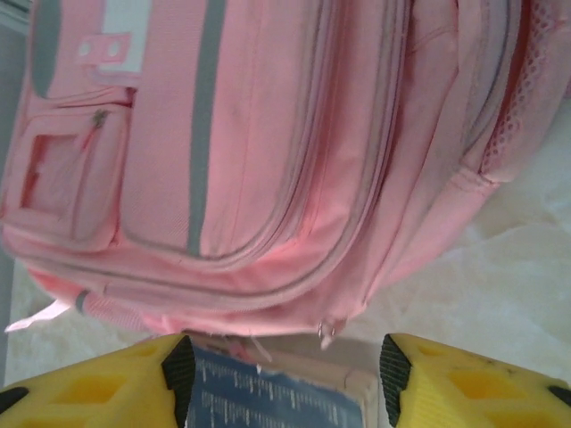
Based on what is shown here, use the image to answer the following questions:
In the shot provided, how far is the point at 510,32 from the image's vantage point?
0.389 ft

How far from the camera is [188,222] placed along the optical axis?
0.194m

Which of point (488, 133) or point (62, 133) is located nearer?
point (488, 133)

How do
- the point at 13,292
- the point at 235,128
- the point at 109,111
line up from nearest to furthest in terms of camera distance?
the point at 235,128 < the point at 109,111 < the point at 13,292

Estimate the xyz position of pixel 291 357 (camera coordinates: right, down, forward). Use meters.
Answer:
(0.004, 0.095, 0.239)

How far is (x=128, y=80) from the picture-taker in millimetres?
258

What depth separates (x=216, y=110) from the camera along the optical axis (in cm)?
17.9

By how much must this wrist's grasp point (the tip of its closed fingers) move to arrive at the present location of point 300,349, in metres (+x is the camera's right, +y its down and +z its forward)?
(0.009, 0.055, 0.147)

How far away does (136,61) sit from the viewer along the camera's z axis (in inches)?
10.12

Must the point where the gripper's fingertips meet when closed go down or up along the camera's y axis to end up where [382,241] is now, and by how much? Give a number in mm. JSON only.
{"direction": "up", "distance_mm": 26}

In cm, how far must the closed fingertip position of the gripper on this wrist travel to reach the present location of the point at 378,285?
7.2

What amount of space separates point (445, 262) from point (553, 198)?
0.059 m

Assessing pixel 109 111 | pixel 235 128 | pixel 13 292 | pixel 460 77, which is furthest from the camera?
pixel 13 292

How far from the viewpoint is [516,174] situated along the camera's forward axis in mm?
150

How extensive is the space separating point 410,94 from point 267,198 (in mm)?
77

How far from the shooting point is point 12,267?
0.520m

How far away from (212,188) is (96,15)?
0.217 m

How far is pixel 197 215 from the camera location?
0.606ft

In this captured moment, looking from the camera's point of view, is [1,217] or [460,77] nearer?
[460,77]

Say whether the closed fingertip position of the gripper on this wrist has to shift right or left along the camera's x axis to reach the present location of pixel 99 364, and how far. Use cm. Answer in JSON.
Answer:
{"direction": "left", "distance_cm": 4.0}

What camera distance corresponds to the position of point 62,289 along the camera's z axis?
309 millimetres

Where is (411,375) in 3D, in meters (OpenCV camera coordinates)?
(0.026, 0.033, 0.072)

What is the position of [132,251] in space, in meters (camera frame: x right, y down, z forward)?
(-0.107, 0.023, 0.245)

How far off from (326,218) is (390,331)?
94 millimetres

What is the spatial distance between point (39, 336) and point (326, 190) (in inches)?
18.99

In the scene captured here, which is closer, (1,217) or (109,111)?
(109,111)

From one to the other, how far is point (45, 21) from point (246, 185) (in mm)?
308
